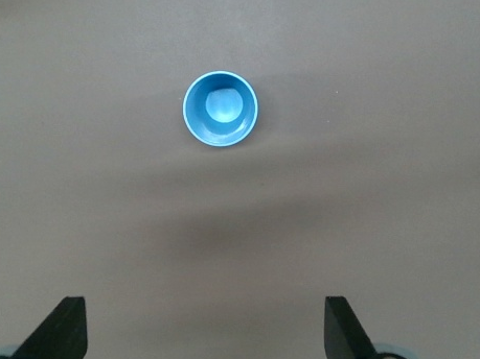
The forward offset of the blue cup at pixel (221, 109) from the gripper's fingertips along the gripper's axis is 37.2 cm.
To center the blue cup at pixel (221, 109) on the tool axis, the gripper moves 0.5 cm to the left and 8.7 cm up.
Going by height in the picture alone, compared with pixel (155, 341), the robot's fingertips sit higher.
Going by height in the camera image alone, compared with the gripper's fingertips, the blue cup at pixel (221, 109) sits higher.
